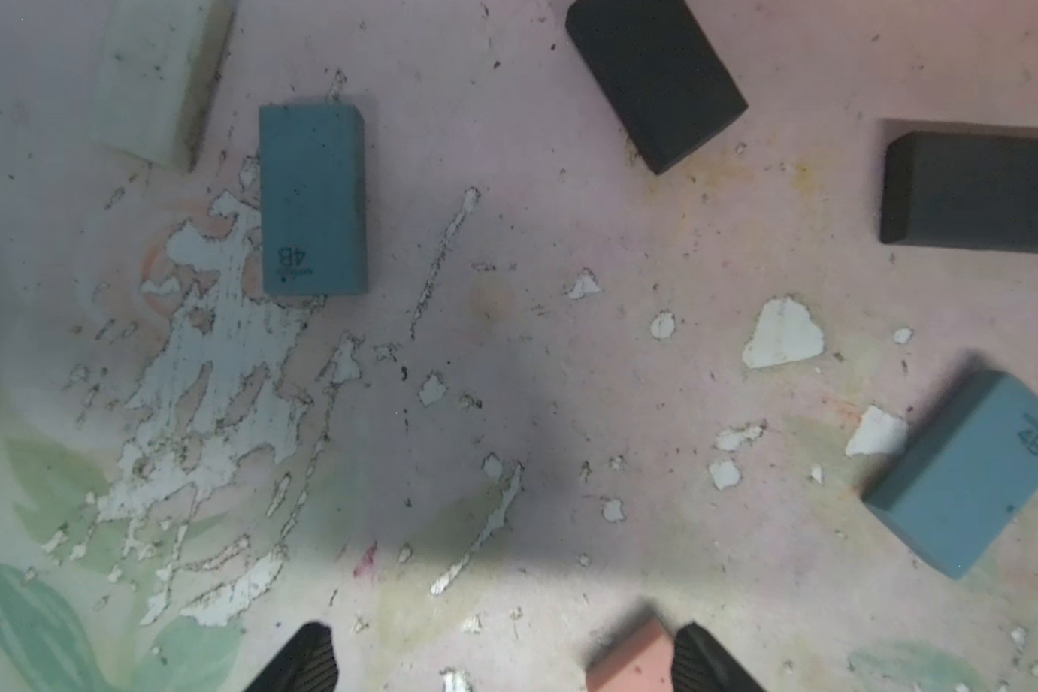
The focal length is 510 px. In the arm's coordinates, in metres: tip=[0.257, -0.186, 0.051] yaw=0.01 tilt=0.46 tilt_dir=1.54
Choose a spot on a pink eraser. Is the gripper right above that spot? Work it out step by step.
Pink eraser: at (632, 685)
Spot straight below the gripper: (506, 532)
Gap right in the picture ≈ 0.032 m
Gap up in the picture ≈ -0.033 m
Picture right, in the arm's axes = (cos(yaw), sin(yaw)) = (cos(0.01), sin(0.01)) = (1.000, 0.010)
Picture up, in the arm's axes = (-sin(yaw), cos(yaw)) = (-0.010, 1.000)
Move = gap right × picture right + gap up × picture up = 0.032 × (1.000, 0.010) + (-0.033) × (-0.010, 1.000) = (0.032, -0.033) m
Target = tip + move = (0.257, -0.186) + (0.032, -0.033) = (0.289, -0.219) m
Length of the move = √(0.032² + (-0.033)²) = 0.046 m
Lined up (within 0.02 m)? 0.046 ≥ 0.02, so no
